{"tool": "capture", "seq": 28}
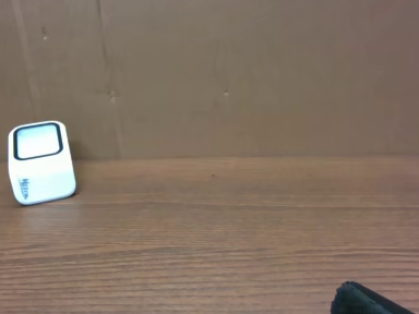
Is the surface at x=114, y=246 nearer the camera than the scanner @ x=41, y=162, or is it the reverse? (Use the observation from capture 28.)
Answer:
The surface at x=114, y=246 is in front.
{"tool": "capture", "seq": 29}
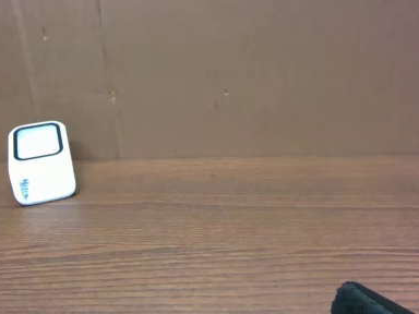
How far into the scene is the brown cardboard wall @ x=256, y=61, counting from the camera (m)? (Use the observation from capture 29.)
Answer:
The camera is 0.570 m from the brown cardboard wall @ x=256, y=61.
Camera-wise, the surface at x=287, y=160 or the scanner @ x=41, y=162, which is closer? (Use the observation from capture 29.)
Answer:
The scanner @ x=41, y=162.
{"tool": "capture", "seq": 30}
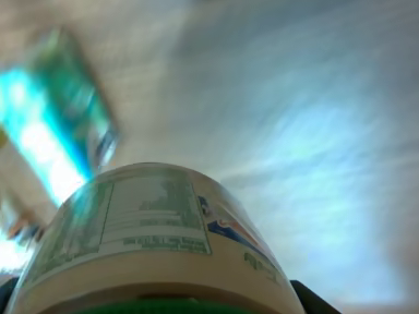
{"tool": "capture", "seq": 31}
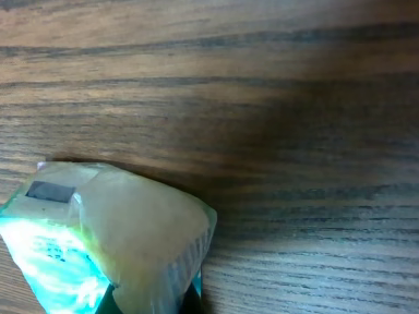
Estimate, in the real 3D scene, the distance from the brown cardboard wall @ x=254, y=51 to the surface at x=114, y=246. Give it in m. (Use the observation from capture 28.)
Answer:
Estimated: 0.365 m.
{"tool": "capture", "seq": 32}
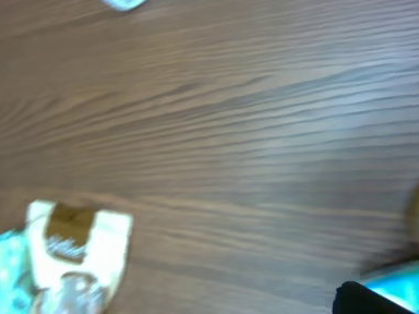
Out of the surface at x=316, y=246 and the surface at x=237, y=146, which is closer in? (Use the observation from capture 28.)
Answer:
The surface at x=316, y=246 sits closer.
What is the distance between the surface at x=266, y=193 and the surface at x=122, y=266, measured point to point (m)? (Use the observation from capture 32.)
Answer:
Best guess: 0.190 m.
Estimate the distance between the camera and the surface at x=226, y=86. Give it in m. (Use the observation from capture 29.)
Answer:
About 0.586 m from the camera.
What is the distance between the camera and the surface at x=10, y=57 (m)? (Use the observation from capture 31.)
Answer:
0.076 m or so.
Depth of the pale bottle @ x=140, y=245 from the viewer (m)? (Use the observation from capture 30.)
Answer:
It's 0.068 m away.
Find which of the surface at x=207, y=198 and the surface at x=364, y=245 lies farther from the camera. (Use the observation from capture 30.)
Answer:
The surface at x=364, y=245.
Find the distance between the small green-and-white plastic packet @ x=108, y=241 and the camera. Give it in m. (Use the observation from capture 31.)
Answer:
The depth is 0.074 m.
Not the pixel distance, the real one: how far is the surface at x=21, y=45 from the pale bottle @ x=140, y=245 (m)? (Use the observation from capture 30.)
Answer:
Somewhere around 0.170 m.
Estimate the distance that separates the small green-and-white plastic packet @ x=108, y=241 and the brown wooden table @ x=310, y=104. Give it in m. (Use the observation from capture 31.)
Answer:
I'd say 0.049 m.
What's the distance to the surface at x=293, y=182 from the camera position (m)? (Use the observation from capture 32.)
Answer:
Around 0.333 m.
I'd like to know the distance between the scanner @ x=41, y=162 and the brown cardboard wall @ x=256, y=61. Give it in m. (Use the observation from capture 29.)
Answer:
Roughly 0.359 m in a straight line.
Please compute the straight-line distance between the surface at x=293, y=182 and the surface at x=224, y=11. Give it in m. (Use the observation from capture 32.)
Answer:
Looks like 0.176 m.
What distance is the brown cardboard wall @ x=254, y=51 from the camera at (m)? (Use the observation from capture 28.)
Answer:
0.570 m from the camera.
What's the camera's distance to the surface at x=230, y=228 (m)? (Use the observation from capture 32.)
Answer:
Somewhere near 0.356 m.
